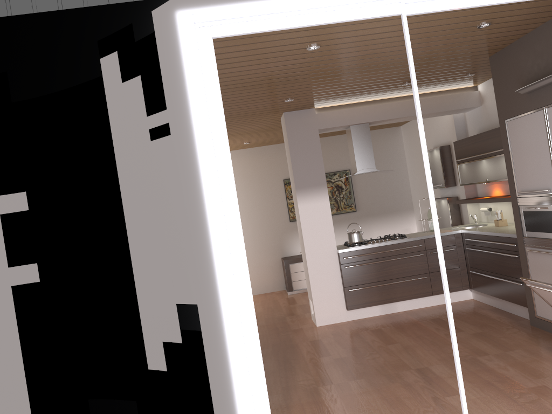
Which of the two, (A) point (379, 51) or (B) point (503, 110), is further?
(B) point (503, 110)

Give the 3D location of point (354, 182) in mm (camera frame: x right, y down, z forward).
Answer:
(1487, -462, 8999)

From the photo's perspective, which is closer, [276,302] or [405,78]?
[405,78]

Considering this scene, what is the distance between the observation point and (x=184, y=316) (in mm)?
2427

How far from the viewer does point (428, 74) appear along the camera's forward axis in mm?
5081

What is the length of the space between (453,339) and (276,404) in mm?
1784

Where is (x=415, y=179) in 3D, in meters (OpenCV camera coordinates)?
(2.56, -0.51, 8.75)

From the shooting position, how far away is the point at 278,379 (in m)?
4.35

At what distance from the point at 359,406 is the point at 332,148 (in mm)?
6027

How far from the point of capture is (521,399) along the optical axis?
3.26m

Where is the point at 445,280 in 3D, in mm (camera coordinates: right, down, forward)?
(910, 395, 2567)

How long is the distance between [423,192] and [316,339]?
4168mm

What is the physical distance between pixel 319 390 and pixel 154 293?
2126mm

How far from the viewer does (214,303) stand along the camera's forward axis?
8.00 ft

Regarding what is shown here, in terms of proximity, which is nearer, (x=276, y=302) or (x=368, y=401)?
(x=368, y=401)

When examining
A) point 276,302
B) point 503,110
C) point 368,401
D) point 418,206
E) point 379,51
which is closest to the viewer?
point 368,401

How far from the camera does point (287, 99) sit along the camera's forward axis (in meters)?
5.24

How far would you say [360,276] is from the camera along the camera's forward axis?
19.4 ft

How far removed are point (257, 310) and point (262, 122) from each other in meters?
2.95

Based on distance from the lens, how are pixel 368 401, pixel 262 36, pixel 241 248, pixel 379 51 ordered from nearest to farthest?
pixel 241 248
pixel 262 36
pixel 368 401
pixel 379 51

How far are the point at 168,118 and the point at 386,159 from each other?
23.4 ft

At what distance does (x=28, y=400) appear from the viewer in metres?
2.36

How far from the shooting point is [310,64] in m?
4.04
